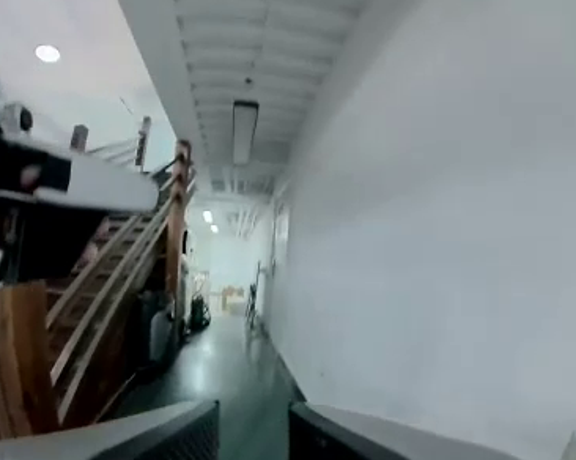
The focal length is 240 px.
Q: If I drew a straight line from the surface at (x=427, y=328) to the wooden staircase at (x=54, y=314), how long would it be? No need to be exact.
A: Roughly 1.3 m.
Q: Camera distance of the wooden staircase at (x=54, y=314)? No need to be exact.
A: Roughly 0.6 m.
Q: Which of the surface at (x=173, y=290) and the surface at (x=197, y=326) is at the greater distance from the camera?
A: The surface at (x=197, y=326).
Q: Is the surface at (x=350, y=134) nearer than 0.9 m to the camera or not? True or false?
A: False.
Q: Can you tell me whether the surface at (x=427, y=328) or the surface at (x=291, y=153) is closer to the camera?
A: The surface at (x=427, y=328).
